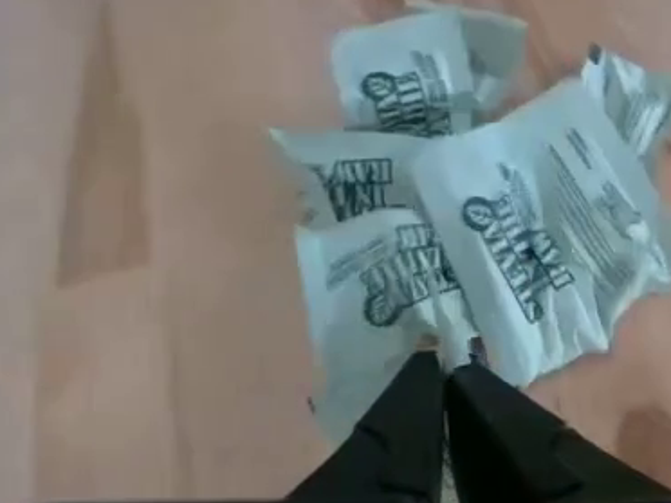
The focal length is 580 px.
The range from the camera to the packet at pixel <403, 74> is 144 mm.
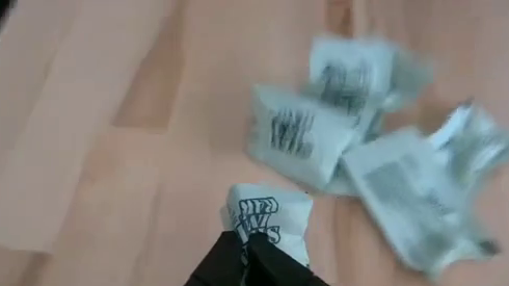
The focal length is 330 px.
The range from the camera to the packet at pixel <410, 192> is 137 mm.
